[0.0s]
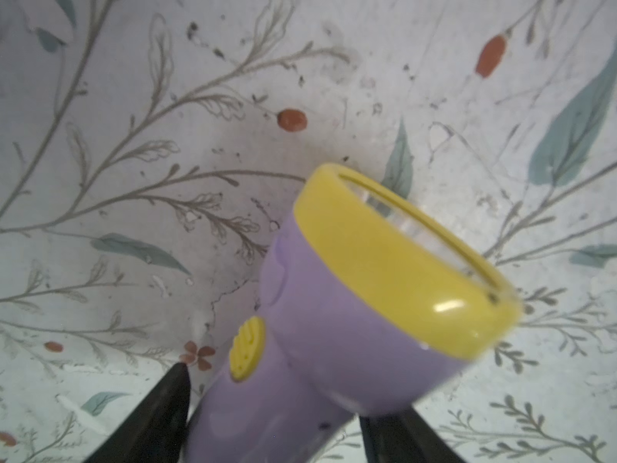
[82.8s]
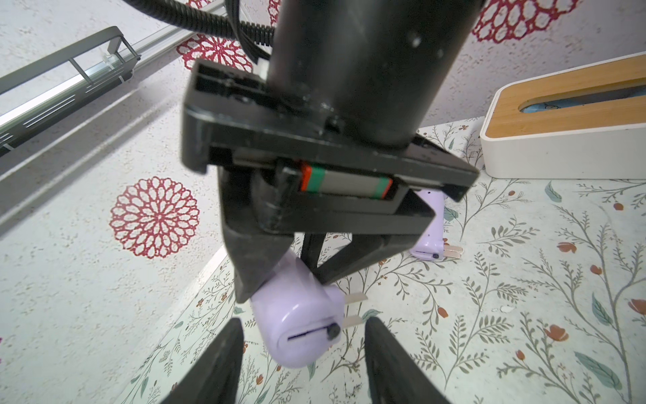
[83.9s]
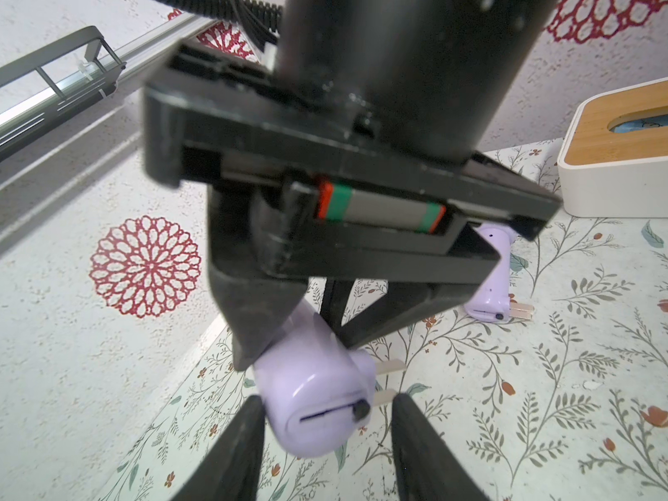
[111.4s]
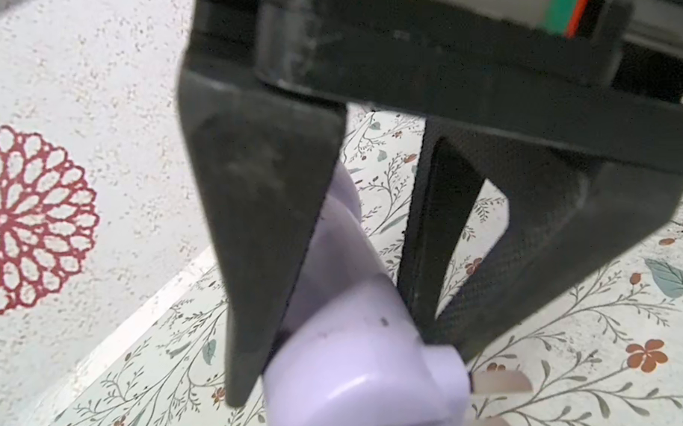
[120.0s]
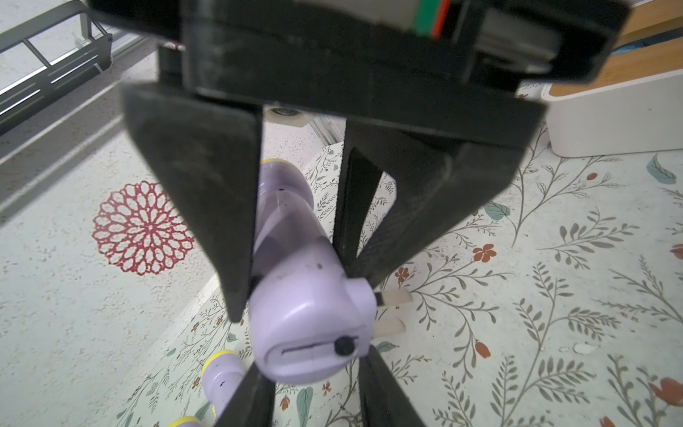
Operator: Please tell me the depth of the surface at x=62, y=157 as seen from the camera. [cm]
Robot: Depth: 37.6 centimetres.
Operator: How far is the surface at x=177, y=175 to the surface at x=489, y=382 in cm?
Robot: It's about 21.0 centimetres.
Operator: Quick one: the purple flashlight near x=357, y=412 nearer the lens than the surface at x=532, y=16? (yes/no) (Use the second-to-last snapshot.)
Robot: no
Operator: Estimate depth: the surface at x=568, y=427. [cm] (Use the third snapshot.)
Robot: The surface at x=568, y=427 sits about 19.7 centimetres away.
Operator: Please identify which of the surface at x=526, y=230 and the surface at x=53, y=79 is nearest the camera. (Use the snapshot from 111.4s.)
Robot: It's the surface at x=526, y=230.
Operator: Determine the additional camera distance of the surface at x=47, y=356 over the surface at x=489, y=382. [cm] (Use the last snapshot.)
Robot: Looks like 19.7 centimetres.
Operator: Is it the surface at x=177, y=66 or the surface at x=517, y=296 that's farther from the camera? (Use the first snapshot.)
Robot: It would be the surface at x=517, y=296.
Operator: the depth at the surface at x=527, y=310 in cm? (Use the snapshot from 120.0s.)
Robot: 18.8 centimetres.
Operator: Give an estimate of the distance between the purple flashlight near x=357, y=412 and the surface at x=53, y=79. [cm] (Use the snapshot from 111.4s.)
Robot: Close to 53.0 centimetres.
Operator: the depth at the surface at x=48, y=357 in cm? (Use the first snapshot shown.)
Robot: The camera is 9.9 centimetres from the surface at x=48, y=357.
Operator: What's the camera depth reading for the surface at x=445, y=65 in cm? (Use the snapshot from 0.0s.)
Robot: 6.9 centimetres from the camera.
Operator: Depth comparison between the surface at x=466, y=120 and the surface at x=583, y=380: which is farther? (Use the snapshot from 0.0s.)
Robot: The surface at x=583, y=380 is farther.
